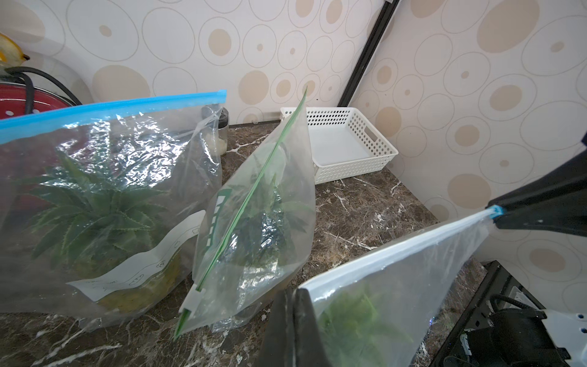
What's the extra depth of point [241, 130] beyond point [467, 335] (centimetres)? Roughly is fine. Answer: 24 centimeters.
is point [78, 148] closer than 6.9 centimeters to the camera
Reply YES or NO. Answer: NO.
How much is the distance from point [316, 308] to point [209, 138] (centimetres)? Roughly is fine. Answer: 20 centimeters.
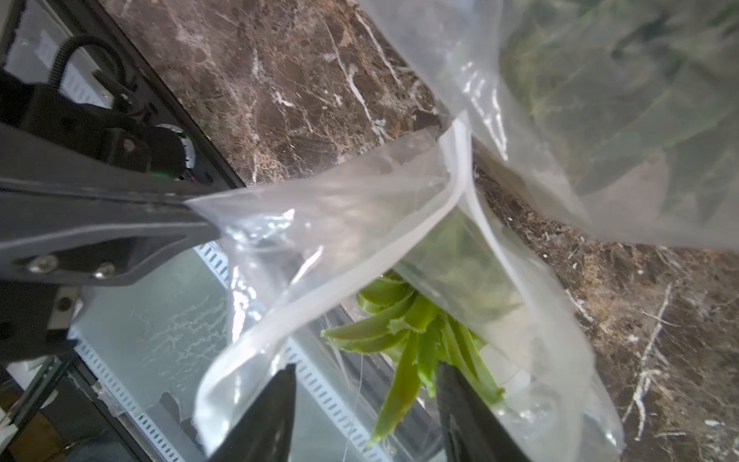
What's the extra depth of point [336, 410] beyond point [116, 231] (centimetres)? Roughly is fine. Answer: 32 centimeters.
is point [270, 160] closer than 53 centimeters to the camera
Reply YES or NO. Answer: YES.
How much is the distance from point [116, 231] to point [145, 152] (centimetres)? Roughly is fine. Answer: 8 centimeters.
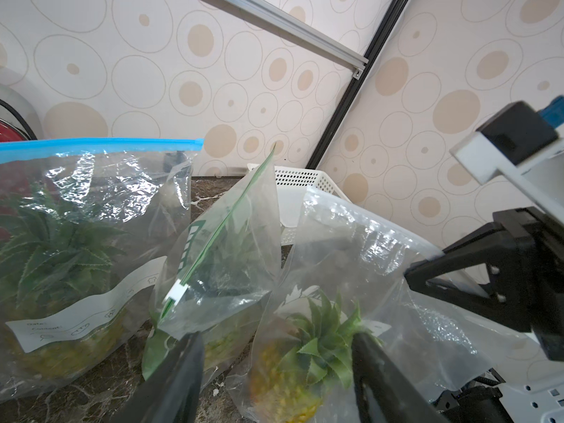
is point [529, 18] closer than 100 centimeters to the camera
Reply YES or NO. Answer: YES.
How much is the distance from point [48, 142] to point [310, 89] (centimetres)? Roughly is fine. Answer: 74 centimeters.
